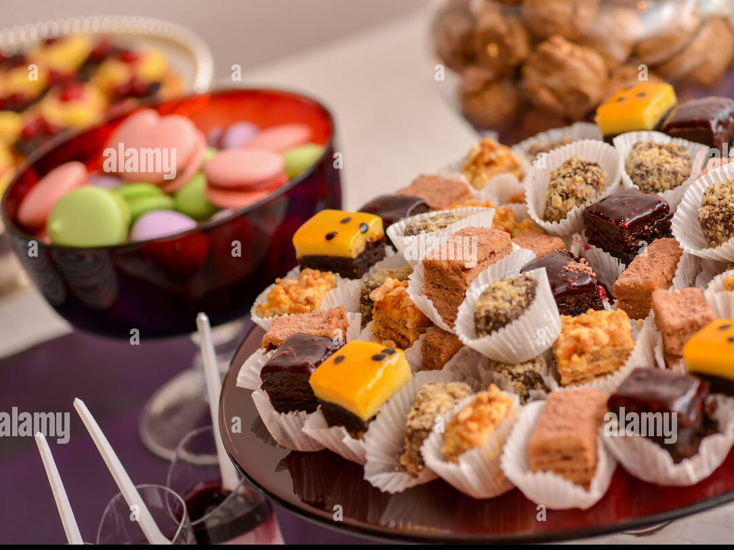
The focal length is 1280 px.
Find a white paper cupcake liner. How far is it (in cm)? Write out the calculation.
Position in the image: (661, 458)
Endpoints: (615, 457), (730, 450)
Size in pixels = sqrt((730 - 615)**2 + (457 - 450)**2) = 115 px
Real size ~ 4.3 cm
Depth = focal length * real size / size in pixels = 1280 * 4.3 / 115 = 47.9 cm
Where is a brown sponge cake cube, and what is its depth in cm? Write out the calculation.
Position in the image: (568, 435)
Endpoints: (558, 473), (581, 389)
Size in pixels = sqrt((581 - 558)**2 + (473 - 389)**2) = 87 px
Real size ~ 3.3 cm
Depth = focal length * real size / size in pixels = 1280 * 3.3 / 87 = 48.6 cm
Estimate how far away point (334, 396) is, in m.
0.519
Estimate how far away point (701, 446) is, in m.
0.475
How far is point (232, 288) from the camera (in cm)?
69.5
